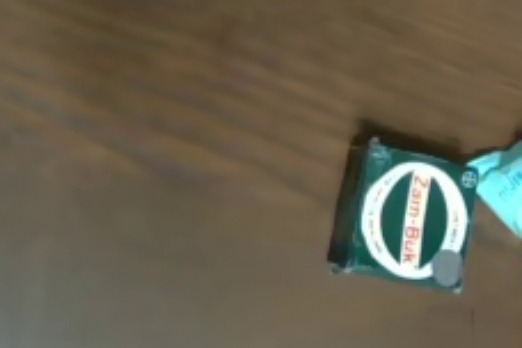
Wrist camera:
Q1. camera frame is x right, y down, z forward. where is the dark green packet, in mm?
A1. (59, 17, 358)

